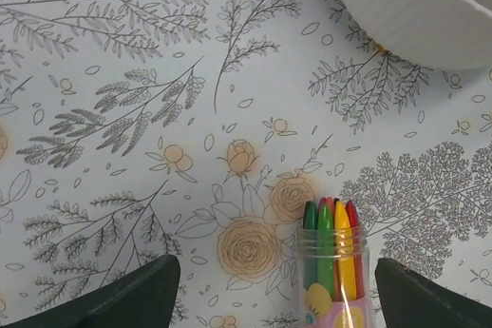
Input: Within 40 mm, is the end effector aimed at the floral table cover @ (161,121)? (yes/no)
Output: No
Input: how far in front of the tool tip is the white bowl @ (434,27), along the approach
Answer in millimetres. Roughly is fine.
Output: 74 mm
Input: Give the horizontal offset in the image from the fingertips to the white bowl @ (434,27). Answer in millimetres. Roughly is fine.
Output: Right 63 mm
